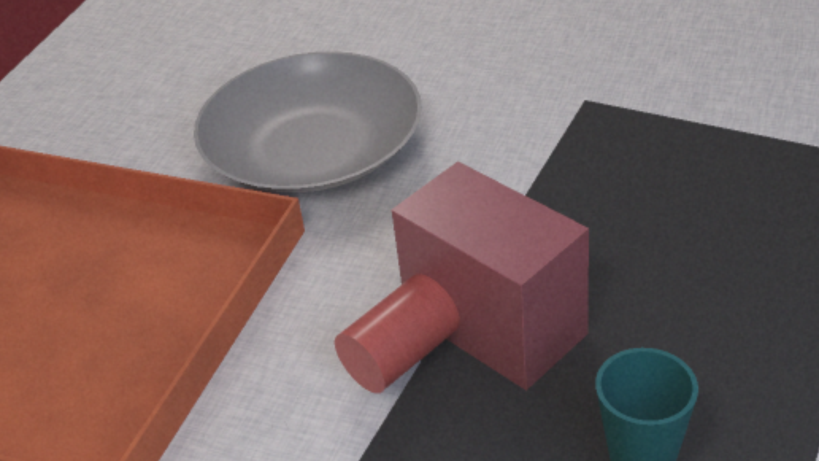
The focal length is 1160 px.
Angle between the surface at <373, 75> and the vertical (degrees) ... 43
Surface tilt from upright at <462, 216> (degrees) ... 90
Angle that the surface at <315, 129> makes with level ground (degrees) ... 0
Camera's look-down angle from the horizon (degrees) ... 41
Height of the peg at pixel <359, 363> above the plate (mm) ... 61
